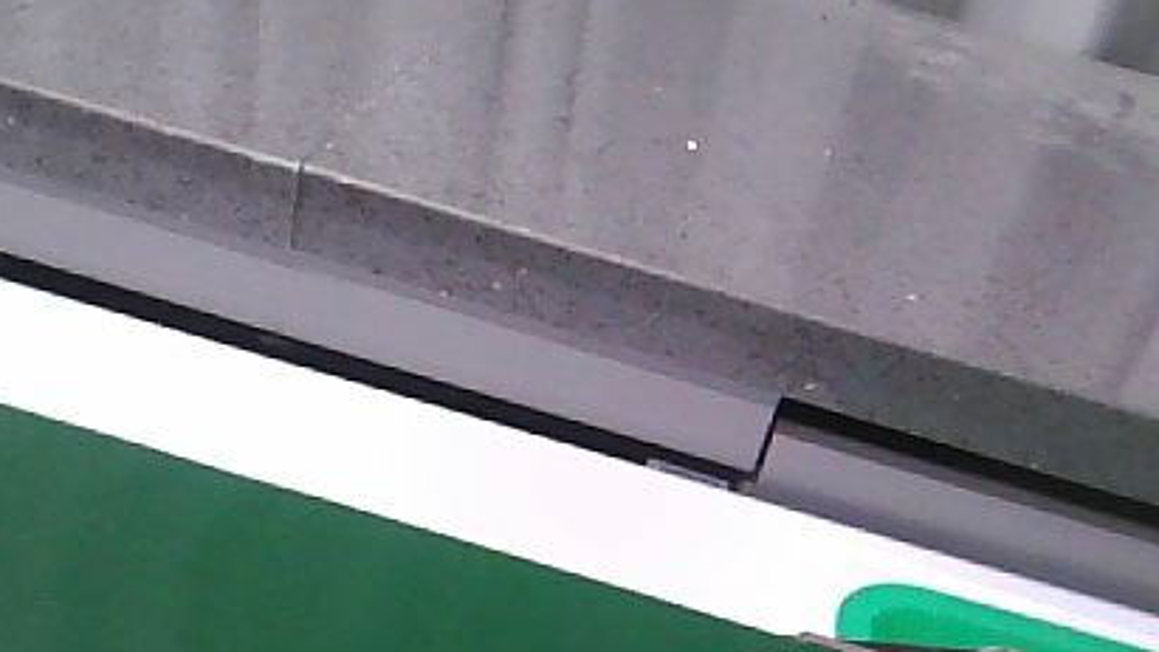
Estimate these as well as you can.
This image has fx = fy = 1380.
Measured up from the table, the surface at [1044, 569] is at 0.0 inches.
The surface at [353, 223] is 2.9 inches above the table.
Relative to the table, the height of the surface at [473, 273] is 2.7 inches.
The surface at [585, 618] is 2.7 inches above the table.
